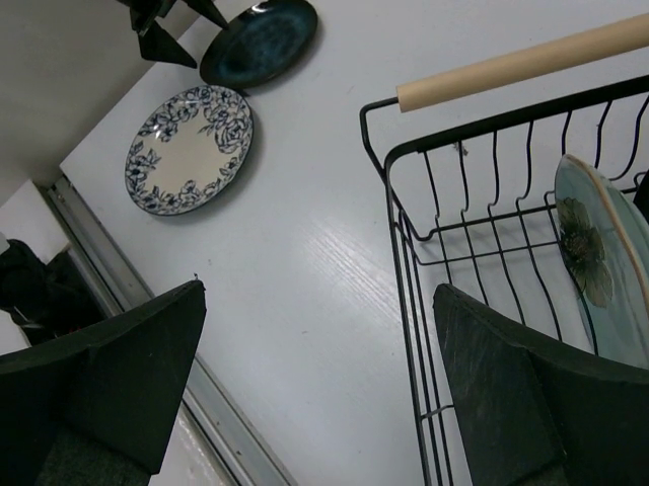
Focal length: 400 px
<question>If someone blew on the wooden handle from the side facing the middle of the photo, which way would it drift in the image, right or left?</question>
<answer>right</answer>
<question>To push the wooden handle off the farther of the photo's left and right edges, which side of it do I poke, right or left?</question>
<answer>right</answer>
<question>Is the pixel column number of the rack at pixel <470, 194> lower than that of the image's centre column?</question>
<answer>no</answer>
